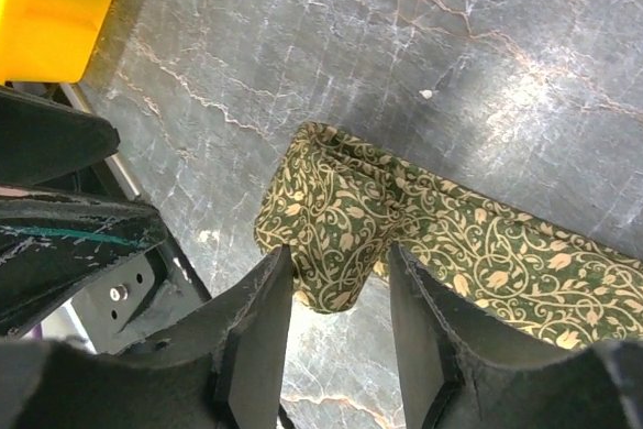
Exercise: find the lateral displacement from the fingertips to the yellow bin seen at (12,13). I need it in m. About 0.163 meters left, I think.
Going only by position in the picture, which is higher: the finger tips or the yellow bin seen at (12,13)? The yellow bin seen at (12,13) is higher in the picture.
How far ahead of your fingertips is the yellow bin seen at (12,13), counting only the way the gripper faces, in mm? Estimated 139 millimeters.
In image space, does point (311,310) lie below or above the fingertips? Point (311,310) appears below the fingertips in the photo.
